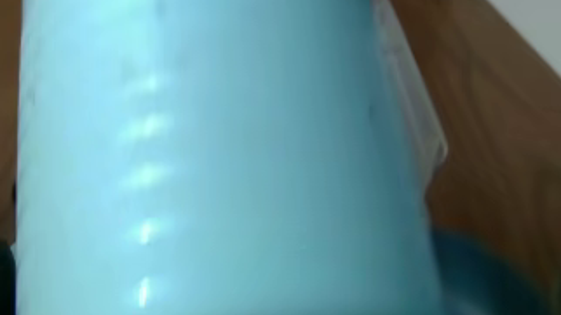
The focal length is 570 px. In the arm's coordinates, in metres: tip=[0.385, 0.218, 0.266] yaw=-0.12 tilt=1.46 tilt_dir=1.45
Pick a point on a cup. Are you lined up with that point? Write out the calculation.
Cup: pixel (216, 120)
Spot straight below the gripper: below the picture
Offset right in the picture: about -0.009 m
Offset up in the picture: about 0.004 m
Picture right, in the arm's axes = (cos(yaw), sin(yaw)) = (cos(-0.12), sin(-0.12)) = (0.993, -0.120)
Picture up, in the arm's axes = (-sin(yaw), cos(yaw)) = (0.120, 0.993)
Move = offset right * picture right + offset up * picture up = -0.009 * (0.993, -0.120) + 0.004 * (0.120, 0.993) = (-0.008, 0.005) m
Target = tip + move = (0.385, 0.218) + (-0.008, 0.005) = (0.377, 0.223) m
Distance to move = sqrt((-0.008)^2 + 0.005^2) = 0.009 m
Lined up (within 0.02 m)? 0.009 < 0.02, so yes
